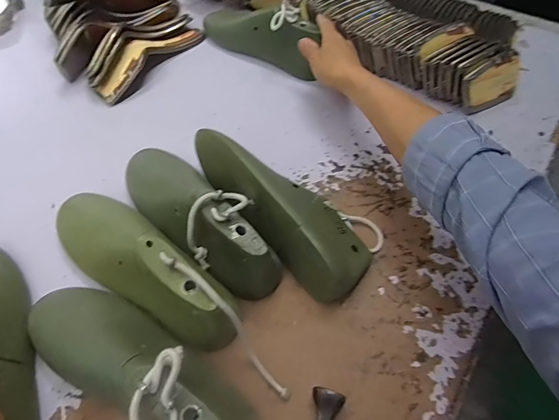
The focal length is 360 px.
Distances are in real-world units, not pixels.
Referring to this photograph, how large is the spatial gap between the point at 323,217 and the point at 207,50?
0.420 metres

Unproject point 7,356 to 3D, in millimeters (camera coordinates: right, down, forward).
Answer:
(-250, 135, 329)

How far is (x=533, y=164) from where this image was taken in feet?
1.544

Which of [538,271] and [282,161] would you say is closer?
[538,271]

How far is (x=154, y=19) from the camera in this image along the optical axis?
65.4 centimetres

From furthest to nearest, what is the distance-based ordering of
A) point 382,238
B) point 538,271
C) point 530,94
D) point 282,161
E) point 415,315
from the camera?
point 530,94 → point 282,161 → point 382,238 → point 415,315 → point 538,271

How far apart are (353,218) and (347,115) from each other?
18.9 cm

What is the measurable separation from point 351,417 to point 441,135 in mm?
263

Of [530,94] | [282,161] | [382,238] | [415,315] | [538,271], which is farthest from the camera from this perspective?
[530,94]

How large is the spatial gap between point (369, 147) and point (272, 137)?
5.47 inches

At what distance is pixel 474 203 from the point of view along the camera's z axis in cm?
28.2

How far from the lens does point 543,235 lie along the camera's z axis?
0.807ft

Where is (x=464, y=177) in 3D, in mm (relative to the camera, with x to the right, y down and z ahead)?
(151, -27, 293)

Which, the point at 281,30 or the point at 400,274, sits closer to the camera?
the point at 400,274

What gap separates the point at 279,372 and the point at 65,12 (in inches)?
26.26

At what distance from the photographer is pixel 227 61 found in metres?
0.630

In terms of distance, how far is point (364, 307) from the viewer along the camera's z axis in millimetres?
372

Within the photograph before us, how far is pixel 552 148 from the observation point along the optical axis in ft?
1.591

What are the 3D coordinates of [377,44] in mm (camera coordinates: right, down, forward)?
(150, -253, 547)

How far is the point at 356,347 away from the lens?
35.0 centimetres

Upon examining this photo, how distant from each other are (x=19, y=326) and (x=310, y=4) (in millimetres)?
623

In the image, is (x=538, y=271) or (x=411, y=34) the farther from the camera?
(x=411, y=34)

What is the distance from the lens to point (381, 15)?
22.13 inches
